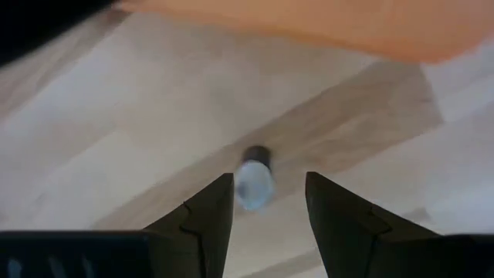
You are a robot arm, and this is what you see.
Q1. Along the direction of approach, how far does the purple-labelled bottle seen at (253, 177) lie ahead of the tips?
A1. 1.8 centimetres

